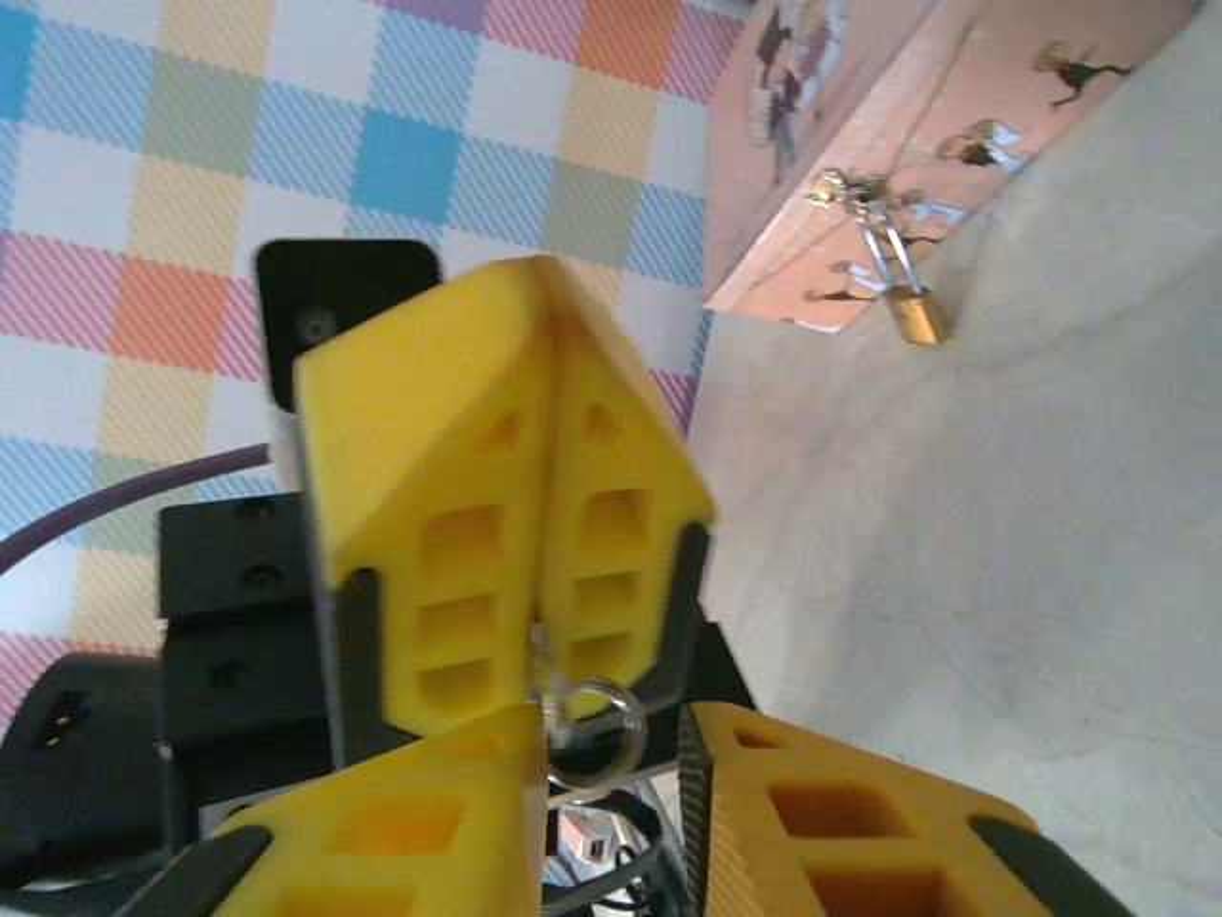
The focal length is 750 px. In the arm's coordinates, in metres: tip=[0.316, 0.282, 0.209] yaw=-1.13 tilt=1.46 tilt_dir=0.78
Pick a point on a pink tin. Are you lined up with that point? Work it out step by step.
Pink tin: pixel (965, 117)
Where the gripper would land, going straight down: (614, 744)
Offset right in the image: about 0.015 m
Offset up in the image: about 0.267 m
Image right, in the arm's axes = (cos(yaw), sin(yaw)) = (cos(-1.13), sin(-1.13)) = (0.427, -0.904)
Image up, in the arm's axes = (-sin(yaw), cos(yaw)) = (0.904, 0.427)
Move = offset right * image right + offset up * image up = 0.015 * (0.427, -0.904) + 0.267 * (0.904, 0.427) = (0.248, 0.100) m
Goal = tip + move = (0.316, 0.282) + (0.248, 0.100) = (0.564, 0.382) m
Distance to move = sqrt(0.248^2 + 0.100^2) = 0.267 m
Lined up (within 0.02 m)? 0.267 >= 0.02, so no
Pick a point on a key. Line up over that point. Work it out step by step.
Key: pixel (585, 711)
Where the gripper would land, going straight down: (614, 744)
Offset right in the image: about -0.016 m
Offset up in the image: about 0.012 m
Image right, in the arm's axes = (cos(yaw), sin(yaw)) = (cos(-1.13), sin(-1.13)) = (0.427, -0.904)
Image up, in the arm's axes = (-sin(yaw), cos(yaw)) = (0.904, 0.427)
Move = offset right * image right + offset up * image up = -0.016 * (0.427, -0.904) + 0.012 * (0.904, 0.427) = (0.004, 0.020) m
Goal = tip + move = (0.316, 0.282) + (0.004, 0.020) = (0.320, 0.302) m
Distance to move = sqrt(0.004^2 + 0.020^2) = 0.02040 m
Already lined up (within 0.02 m)? 0.02040 >= 0.02, so no
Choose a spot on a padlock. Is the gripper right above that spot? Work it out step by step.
Padlock: pixel (917, 312)
Where the gripper would land, going straight down: (614, 744)
Offset right in the image: about -0.063 m, ignoring height (the point only appears right of the landing spot because of the viewpoint)
Offset up in the image: about 0.252 m
Image right, in the arm's axes = (cos(yaw), sin(yaw)) = (cos(-1.13), sin(-1.13)) = (0.427, -0.904)
Image up, in the arm's axes = (-sin(yaw), cos(yaw)) = (0.904, 0.427)
Move = offset right * image right + offset up * image up = -0.063 * (0.427, -0.904) + 0.252 * (0.904, 0.427) = (0.201, 0.165) m
Goal = tip + move = (0.316, 0.282) + (0.201, 0.165) = (0.517, 0.447) m
Distance to move = sqrt(0.201^2 + 0.165^2) = 0.260 m
Lined up (within 0.02 m)? 0.260 >= 0.02, so no
